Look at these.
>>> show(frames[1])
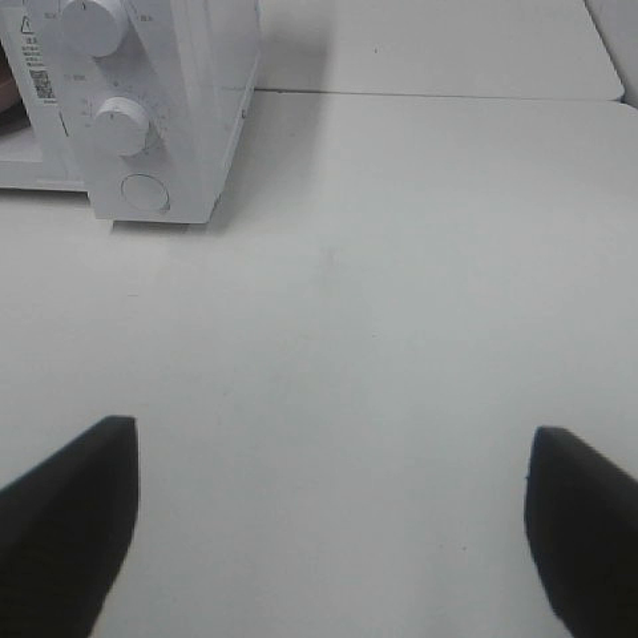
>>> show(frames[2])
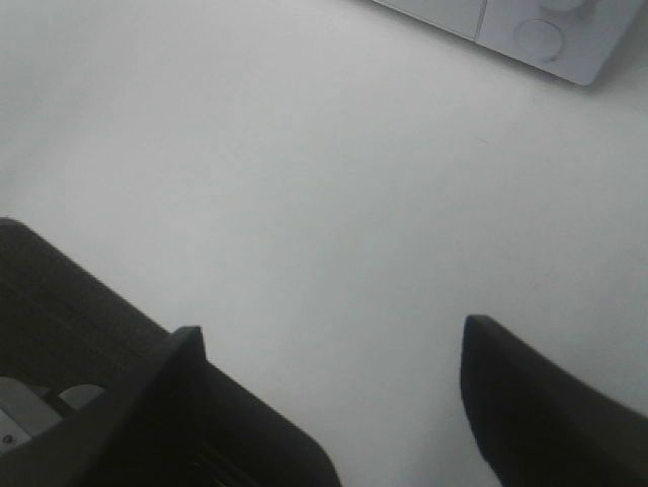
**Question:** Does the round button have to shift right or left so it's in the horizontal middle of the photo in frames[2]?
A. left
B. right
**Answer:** A. left

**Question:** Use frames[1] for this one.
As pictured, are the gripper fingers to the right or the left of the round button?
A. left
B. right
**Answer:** B. right

